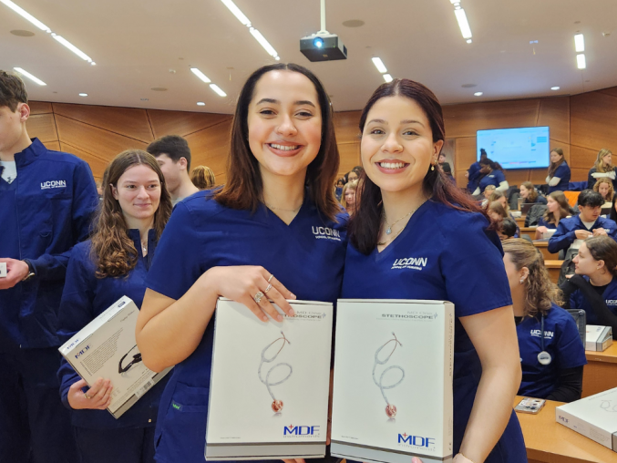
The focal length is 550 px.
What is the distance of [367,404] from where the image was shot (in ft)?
3.10

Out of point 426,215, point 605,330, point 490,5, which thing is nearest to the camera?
point 426,215

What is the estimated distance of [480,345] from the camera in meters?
1.02

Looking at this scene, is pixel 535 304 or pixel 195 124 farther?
pixel 195 124

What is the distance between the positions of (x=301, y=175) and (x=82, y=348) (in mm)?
815

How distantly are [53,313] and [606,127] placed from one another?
12.7 metres

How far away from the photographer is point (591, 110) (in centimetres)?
1209

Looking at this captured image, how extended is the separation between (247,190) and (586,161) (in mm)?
13136

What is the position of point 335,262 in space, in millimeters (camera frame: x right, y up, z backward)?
(58, -64, -1139)

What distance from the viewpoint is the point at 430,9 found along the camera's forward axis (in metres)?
7.17

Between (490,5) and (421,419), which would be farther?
(490,5)

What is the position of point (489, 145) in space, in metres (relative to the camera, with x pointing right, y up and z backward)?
(4.43, 2.10, -13.19)

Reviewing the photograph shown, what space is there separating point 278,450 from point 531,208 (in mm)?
8136

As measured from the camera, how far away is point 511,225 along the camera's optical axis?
4.99m

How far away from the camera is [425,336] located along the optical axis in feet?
2.98

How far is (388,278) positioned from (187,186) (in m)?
2.04

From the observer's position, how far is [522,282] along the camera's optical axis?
2376 mm

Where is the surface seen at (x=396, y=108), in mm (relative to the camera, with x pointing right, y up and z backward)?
(180, 250, -1112)

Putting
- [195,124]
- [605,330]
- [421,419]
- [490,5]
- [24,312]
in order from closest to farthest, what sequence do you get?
1. [421,419]
2. [24,312]
3. [605,330]
4. [490,5]
5. [195,124]

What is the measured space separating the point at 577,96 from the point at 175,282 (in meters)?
13.4

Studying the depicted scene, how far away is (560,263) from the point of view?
496 cm

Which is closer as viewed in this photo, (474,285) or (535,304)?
(474,285)

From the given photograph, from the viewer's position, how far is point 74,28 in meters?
7.91
